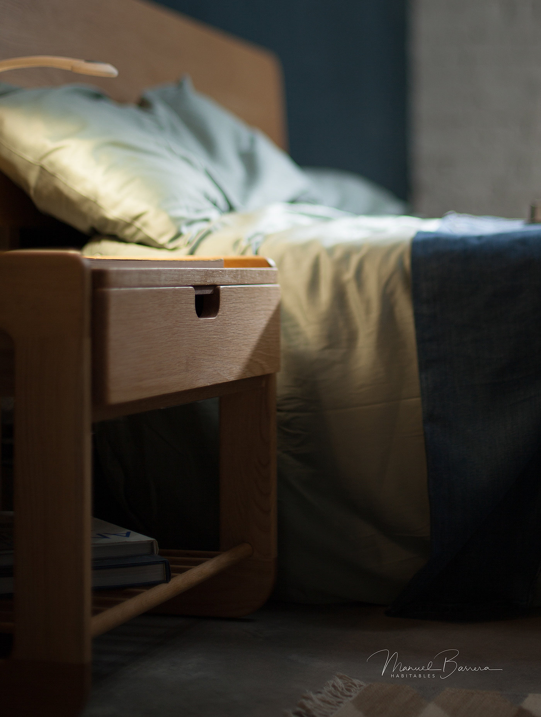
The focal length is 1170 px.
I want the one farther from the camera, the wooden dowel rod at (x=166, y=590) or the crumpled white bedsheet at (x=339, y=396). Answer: the crumpled white bedsheet
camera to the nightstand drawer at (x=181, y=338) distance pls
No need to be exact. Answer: approx. 1.9m
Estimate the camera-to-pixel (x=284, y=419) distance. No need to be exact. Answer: approx. 2.4m
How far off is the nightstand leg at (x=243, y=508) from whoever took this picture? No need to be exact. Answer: approx. 2.3m
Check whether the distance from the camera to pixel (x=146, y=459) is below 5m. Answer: yes
